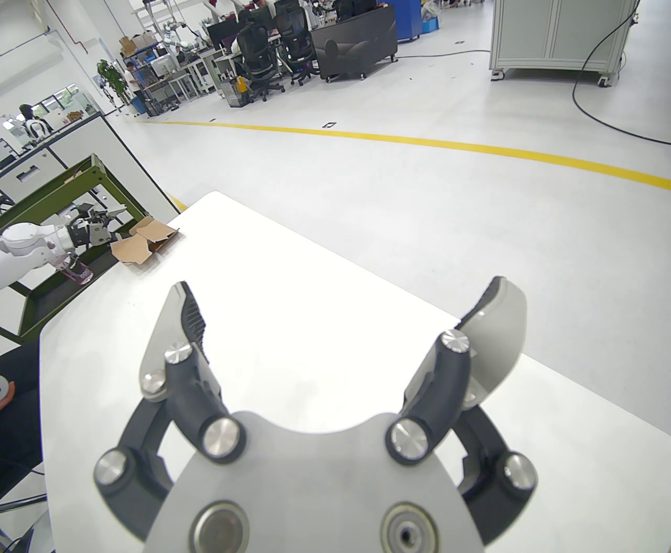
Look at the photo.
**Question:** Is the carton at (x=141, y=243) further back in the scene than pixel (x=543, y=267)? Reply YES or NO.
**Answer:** NO

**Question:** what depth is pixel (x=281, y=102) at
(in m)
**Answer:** Roughly 3.068 m

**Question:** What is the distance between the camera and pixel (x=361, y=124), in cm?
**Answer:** Roughly 226.8 cm

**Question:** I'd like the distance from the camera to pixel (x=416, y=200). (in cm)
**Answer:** Roughly 143.0 cm

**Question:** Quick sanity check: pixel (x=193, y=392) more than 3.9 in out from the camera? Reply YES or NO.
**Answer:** NO

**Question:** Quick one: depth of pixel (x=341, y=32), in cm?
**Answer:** Roughly 264.9 cm

